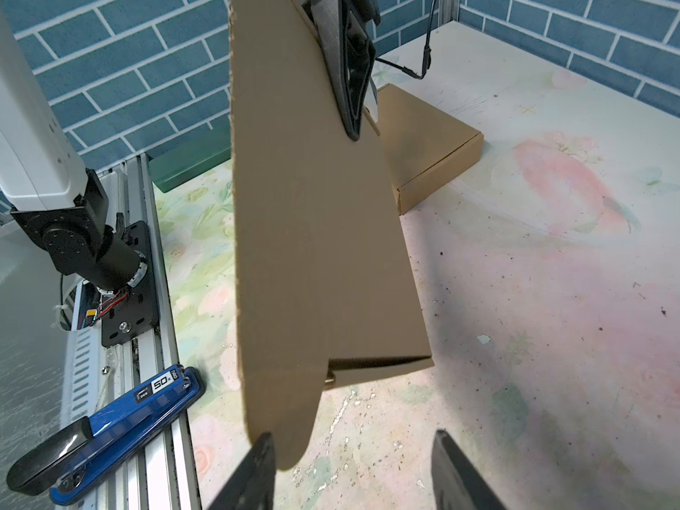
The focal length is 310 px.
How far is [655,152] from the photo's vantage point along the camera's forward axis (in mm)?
390

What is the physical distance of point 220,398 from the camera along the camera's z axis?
327 mm

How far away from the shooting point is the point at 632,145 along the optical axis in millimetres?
404

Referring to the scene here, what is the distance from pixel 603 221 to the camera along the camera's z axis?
35.0 cm

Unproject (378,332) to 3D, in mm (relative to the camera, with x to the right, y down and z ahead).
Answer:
(21, 40, 166)

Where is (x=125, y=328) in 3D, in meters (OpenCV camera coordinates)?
(-0.271, 0.087, 0.390)

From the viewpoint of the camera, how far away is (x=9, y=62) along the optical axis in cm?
26.0

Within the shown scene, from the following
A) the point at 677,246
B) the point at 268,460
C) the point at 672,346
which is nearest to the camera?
the point at 268,460

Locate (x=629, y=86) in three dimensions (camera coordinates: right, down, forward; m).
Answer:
(0.451, -0.247, 0.482)

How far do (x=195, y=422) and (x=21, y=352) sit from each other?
0.302 meters

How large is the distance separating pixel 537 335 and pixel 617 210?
0.189 meters

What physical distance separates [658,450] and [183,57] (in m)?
0.801

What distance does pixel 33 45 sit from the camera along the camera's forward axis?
0.495m

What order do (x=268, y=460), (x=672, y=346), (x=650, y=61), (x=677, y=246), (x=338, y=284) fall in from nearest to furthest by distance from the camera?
(x=268, y=460) → (x=338, y=284) → (x=672, y=346) → (x=677, y=246) → (x=650, y=61)

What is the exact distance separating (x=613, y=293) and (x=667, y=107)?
0.345 metres

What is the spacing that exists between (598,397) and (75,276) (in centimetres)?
67.5

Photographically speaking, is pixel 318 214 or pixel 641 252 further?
pixel 641 252

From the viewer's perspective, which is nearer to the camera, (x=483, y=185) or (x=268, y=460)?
(x=268, y=460)

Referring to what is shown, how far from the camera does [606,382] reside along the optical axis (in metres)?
0.261

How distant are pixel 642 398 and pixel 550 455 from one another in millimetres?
93

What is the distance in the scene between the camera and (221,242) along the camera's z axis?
1.515 ft

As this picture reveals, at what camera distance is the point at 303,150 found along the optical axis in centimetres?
15.4

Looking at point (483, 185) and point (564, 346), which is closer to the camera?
point (564, 346)
